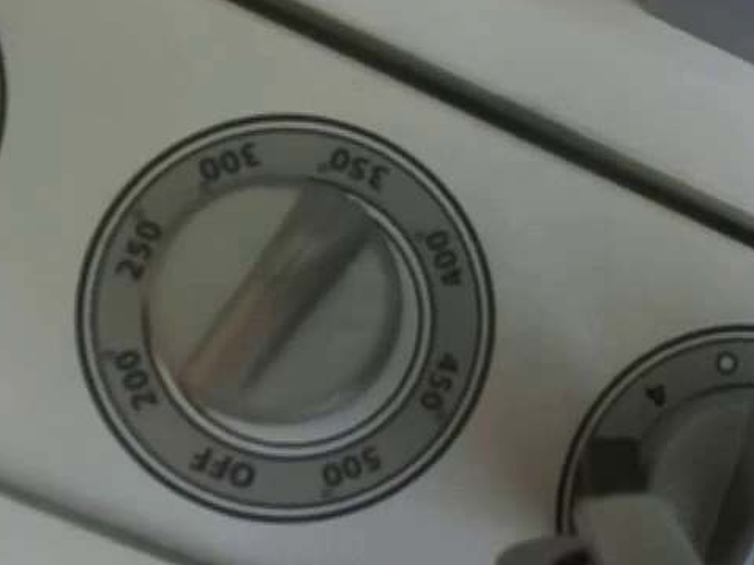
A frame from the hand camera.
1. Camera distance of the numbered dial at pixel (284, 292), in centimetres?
15.0 cm
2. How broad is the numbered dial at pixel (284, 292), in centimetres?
5.6 cm
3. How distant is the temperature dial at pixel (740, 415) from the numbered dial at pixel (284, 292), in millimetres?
68 mm
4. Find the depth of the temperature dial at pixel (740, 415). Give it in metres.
0.170 m
